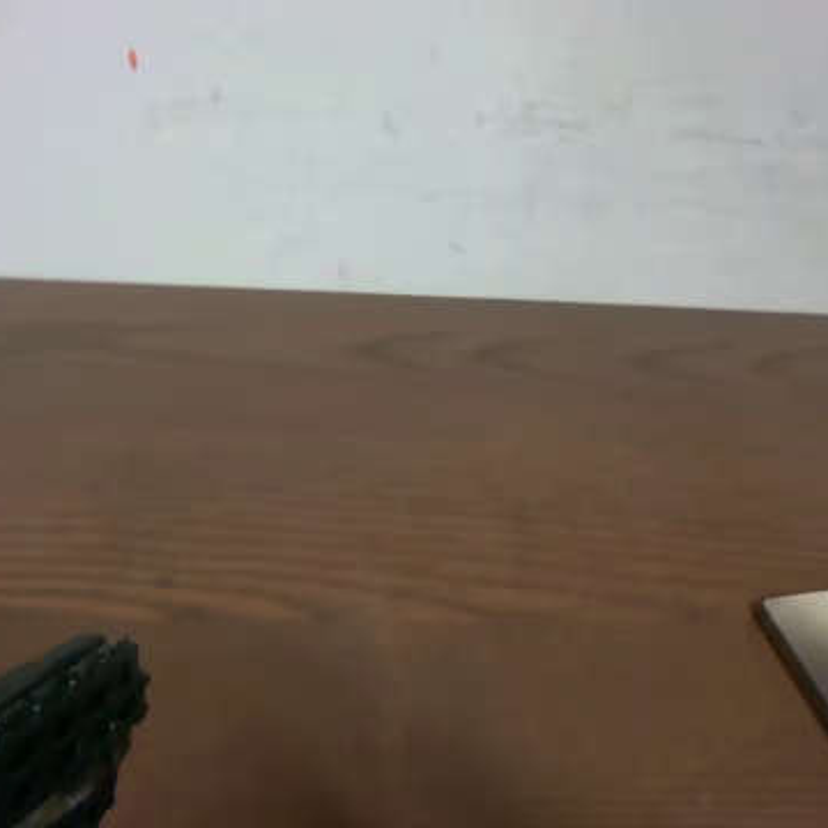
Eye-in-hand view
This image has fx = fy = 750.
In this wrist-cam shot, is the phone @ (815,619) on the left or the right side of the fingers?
Right.
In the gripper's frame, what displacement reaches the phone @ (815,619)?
Right 0.144 m / down 0.155 m / forward 0.187 m.
